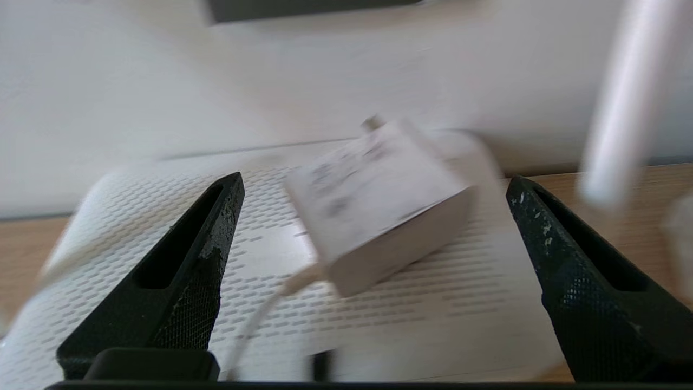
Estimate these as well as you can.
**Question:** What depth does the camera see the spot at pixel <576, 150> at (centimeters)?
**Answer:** roughly 21.3 centimeters

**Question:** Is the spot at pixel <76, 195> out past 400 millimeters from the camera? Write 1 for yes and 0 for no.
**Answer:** 0

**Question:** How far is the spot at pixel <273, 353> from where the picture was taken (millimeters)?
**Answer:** roughly 208 millimeters

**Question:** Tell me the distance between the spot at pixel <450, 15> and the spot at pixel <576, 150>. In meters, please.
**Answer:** roughly 0.122 meters

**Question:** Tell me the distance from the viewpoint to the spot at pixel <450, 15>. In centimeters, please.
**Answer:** roughly 15.4 centimeters

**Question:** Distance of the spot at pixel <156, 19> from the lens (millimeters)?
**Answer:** roughly 146 millimeters

